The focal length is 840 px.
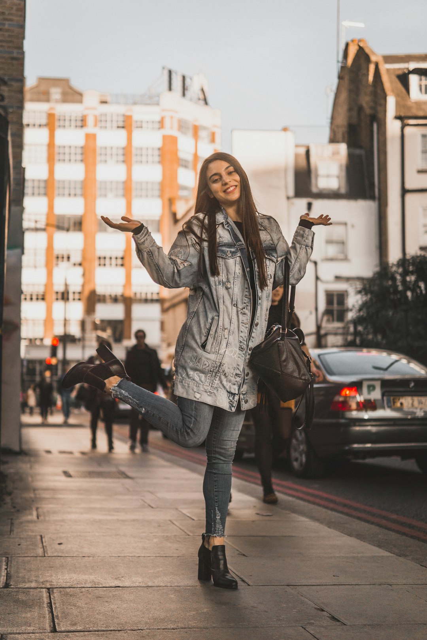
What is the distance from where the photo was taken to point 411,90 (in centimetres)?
3531

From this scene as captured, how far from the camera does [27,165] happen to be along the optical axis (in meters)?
70.2

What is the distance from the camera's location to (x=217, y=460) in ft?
13.4

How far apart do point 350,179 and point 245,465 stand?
2760 centimetres

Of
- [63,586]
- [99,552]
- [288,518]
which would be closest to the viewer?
[63,586]

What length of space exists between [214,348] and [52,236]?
65.9 m

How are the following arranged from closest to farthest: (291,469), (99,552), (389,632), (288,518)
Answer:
(389,632) → (99,552) → (288,518) → (291,469)

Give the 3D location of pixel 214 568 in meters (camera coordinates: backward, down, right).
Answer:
(-4.04, 1.20, 0.00)

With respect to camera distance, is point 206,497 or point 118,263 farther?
point 118,263

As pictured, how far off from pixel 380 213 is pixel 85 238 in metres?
36.3

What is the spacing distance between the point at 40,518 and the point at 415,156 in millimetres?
31133

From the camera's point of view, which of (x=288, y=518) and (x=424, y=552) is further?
(x=288, y=518)

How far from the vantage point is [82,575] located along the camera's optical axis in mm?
4238

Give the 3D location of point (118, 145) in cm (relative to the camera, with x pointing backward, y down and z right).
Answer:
(-6900, -1436, -784)

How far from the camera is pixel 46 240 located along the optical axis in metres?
68.2

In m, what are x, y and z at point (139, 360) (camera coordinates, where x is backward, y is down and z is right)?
(-13.41, 0.66, -1.18)

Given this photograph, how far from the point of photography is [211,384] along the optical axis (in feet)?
12.9

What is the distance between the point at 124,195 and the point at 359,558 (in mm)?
65685

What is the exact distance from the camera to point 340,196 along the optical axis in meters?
37.1

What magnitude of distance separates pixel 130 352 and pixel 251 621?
10.3 m

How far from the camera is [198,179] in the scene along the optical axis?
14.6 feet

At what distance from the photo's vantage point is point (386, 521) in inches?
266

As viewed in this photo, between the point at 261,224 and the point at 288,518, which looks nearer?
the point at 261,224
